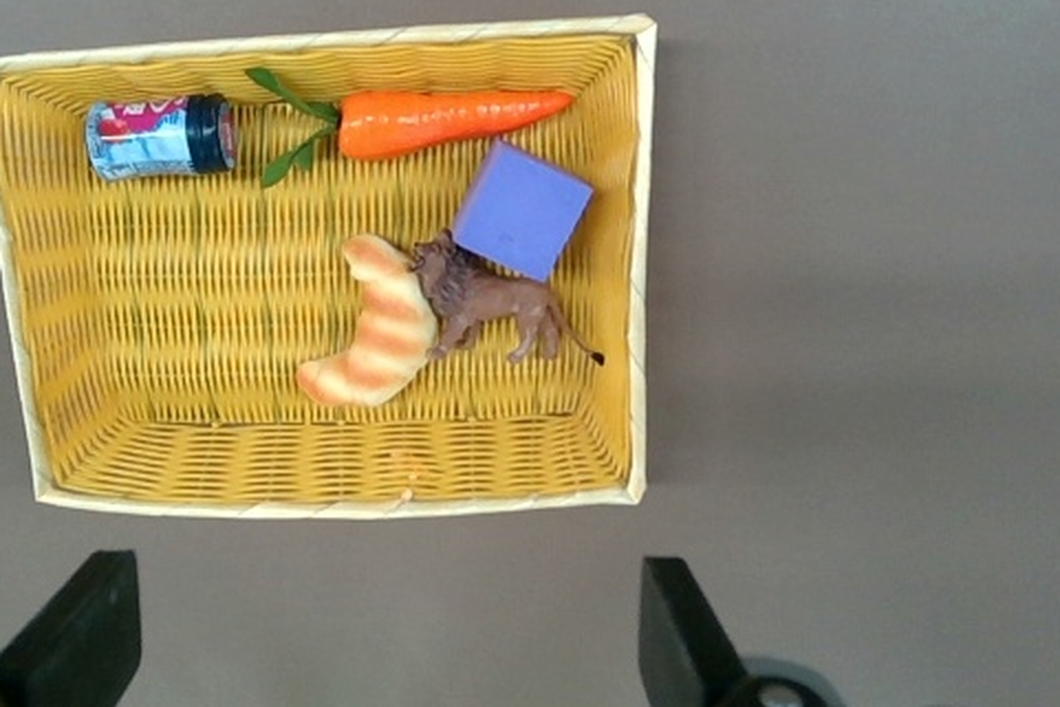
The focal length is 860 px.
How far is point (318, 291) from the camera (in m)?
0.56
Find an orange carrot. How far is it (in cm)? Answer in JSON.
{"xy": [384, 124], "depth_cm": 50.6}
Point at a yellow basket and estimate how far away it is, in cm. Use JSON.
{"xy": [168, 300], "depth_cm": 56.7}
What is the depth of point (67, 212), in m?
0.54
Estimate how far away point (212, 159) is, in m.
0.51
